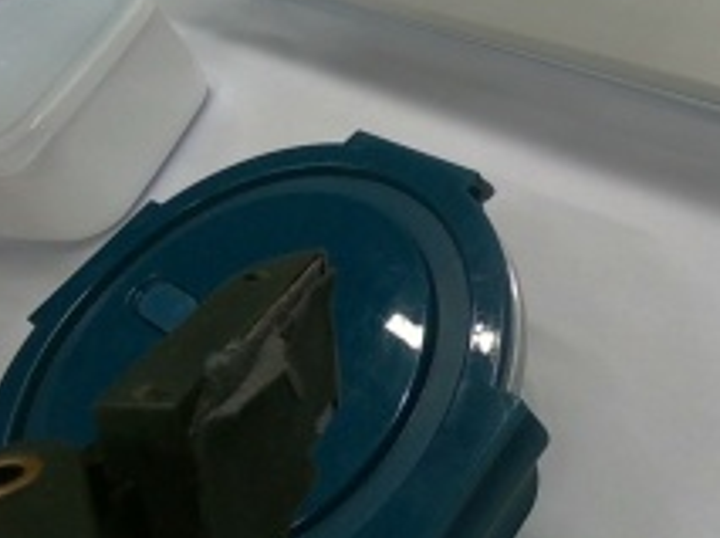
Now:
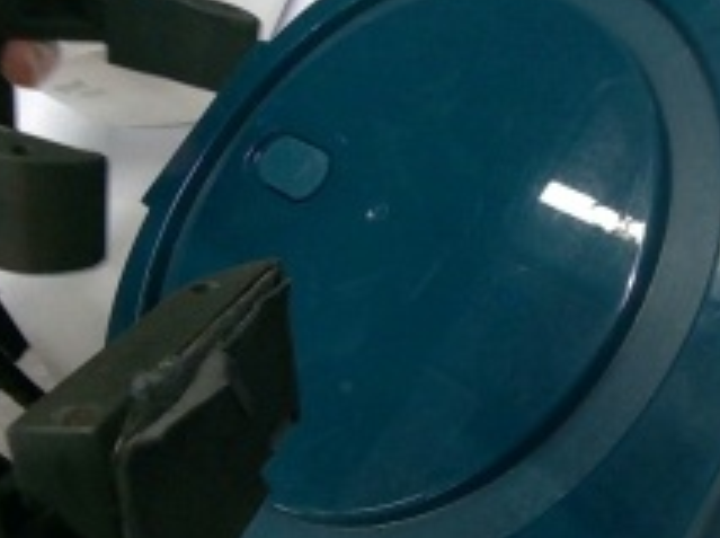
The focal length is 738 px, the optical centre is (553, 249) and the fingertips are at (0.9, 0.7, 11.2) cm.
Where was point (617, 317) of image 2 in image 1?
[391, 426]
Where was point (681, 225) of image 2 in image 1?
[436, 374]
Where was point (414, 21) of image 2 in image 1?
[276, 210]
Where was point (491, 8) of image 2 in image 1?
[333, 210]
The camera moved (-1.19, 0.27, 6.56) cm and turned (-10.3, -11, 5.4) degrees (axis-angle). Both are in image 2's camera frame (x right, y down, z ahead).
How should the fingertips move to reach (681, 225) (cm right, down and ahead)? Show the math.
Match in image 1: (436, 374)
Lens distortion: small
Without the rotation = (436, 374) rotated by (10.3, 11, -5.4) degrees = (585, 243)
Shift in x = 585 - 681 = -96 px
Pixels from centre = 585 - 553 = 32 px
Depth = (focal length * move right - pixels from centre * move ahead) / shift = (738 * (-1.19) - 32 * 6.56) / (-96) = (-878.22 - 209.92) / (-96) = -1088.14 / (-96) = 11.3 cm
Right of the camera = (x - centre x) * depth / focal length = (681 - 553) * 11.3 / 738 = 2.0 cm
Down from the camera = (y - centre y) * depth / focal length = (225 - 249) * 11.3 / 738 = -0.4 cm
From the fingertips = (right, down, depth) - fingertips = (2.0, -0.4, 11.3) - (0.9, 0.7, 11.2) = (1.1, -1.1, 0.1) cm
Would closing now pinch that exact spot? yes
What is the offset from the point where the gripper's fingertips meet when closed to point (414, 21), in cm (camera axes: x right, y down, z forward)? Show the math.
Match in image 1: (276, 210)
Lens distortion: small
Without the rotation = (276, 210) rotated by (10.3, 11, -5.4) degrees = (416, 99)
Shift in y = 99 - 21 = 78 px
Pixels from centre = 99 - 249 = -150 px
Depth = (focal length * move down - pixels from centre * move ahead) / shift = (738 * 0.27 - (-150) * 6.56) / 78 = (199.26 - (-984)) / 78 = 1183.26 / 78 = 15.2 cm
Right of the camera = (x - centre x) * depth / focal length = (414 - 553) * 15.2 / 738 = -2.9 cm
Down from the camera = (y - centre y) * depth / focal length = (21 - 249) * 15.2 / 738 = -4.7 cm
From the fingertips = (right, down, depth) - fingertips = (-2.9, -4.7, 15.2) - (0.9, 0.7, 11.2) = (-3.8, -5.4, 4.0) cm
Would closing now pinch that exact spot? no
